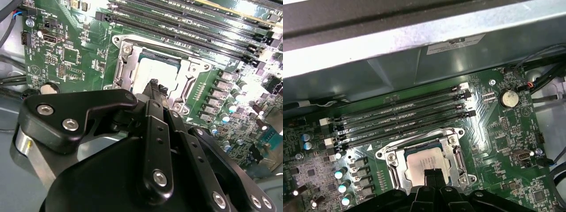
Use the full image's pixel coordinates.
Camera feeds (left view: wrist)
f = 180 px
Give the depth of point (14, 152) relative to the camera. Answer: 7.7 centimeters
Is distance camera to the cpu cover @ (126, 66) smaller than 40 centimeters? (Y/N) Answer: Y
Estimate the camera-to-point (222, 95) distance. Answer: 19.1 centimeters
